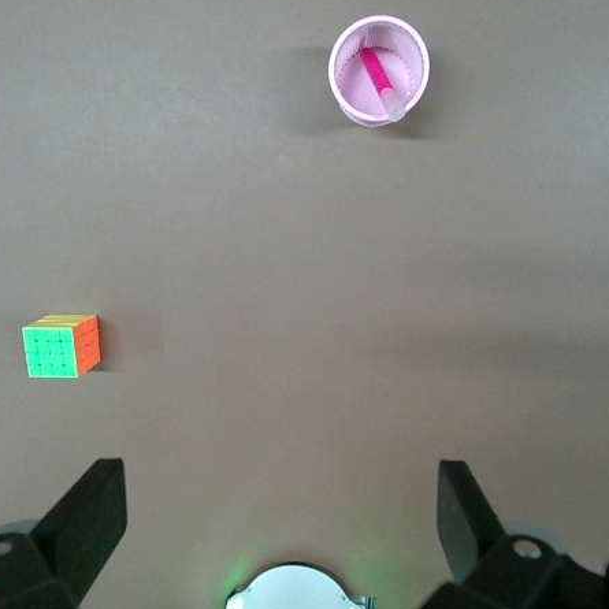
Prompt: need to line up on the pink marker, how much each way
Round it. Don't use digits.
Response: right: seven centimetres, up: twenty-four centimetres

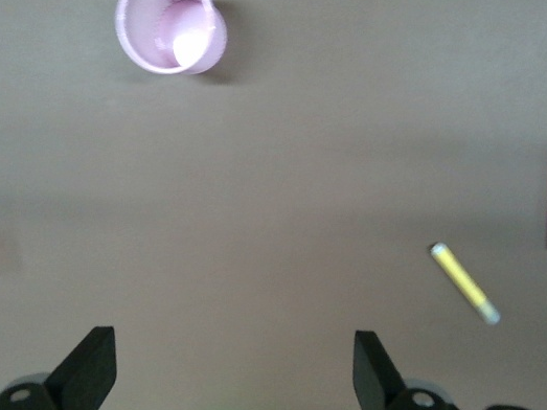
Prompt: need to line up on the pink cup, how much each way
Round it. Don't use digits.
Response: left: nine centimetres, up: twenty-three centimetres

